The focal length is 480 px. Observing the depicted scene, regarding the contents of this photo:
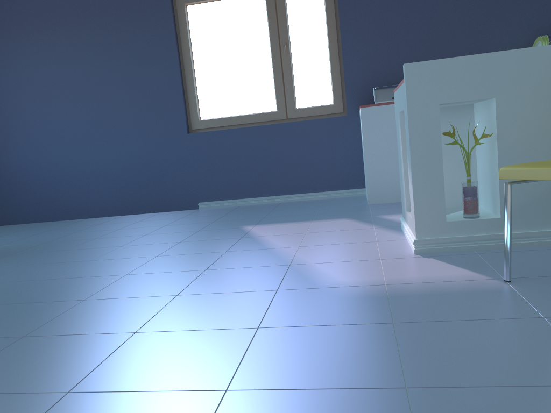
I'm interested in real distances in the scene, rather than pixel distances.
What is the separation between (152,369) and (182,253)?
139cm

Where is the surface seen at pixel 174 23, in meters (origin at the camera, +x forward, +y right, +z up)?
(4.32, -0.92, 1.66)

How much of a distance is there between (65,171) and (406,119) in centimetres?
373

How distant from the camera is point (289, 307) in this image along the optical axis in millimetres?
1552

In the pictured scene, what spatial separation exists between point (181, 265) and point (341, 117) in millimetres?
2400

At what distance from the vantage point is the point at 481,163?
2.22 meters

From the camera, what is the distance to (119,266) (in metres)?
2.42

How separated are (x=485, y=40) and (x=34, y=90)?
412cm

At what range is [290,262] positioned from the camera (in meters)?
2.14

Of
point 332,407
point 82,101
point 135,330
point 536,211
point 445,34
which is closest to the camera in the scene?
point 332,407

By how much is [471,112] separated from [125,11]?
338cm

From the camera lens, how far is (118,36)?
4404mm

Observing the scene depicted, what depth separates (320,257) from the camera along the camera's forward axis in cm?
217

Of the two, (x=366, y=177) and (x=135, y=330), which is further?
(x=366, y=177)

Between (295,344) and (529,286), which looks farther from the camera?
(529,286)

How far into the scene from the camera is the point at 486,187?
2.17 m

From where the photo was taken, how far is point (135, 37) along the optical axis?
4.38 meters

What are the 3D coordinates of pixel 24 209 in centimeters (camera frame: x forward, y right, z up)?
(482, -253, -4)

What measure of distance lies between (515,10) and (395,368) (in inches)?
148

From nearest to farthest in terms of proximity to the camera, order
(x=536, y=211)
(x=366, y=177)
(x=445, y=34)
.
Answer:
(x=536, y=211) < (x=366, y=177) < (x=445, y=34)

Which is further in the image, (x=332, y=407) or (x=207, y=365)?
(x=207, y=365)

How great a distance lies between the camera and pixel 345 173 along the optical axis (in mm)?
4242

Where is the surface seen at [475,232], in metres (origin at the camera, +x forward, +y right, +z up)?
(2.01, 0.84, -0.11)
